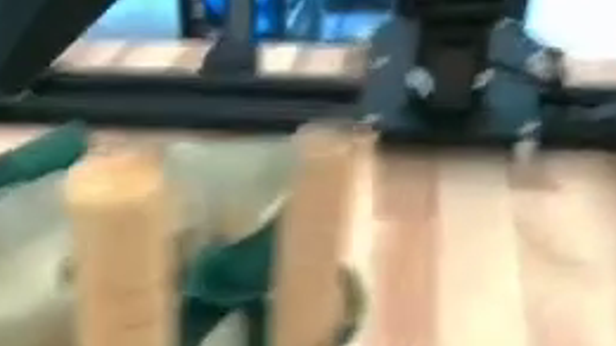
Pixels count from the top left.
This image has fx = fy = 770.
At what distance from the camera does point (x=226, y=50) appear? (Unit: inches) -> 27.3 inches
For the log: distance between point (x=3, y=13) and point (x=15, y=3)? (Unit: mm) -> 3 millimeters
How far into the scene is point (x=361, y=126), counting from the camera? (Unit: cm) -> 56.2 centimeters
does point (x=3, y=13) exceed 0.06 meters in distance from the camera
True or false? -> true
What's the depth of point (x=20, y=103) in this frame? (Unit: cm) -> 60.9 centimeters
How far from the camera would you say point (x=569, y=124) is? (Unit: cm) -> 55.6 centimeters
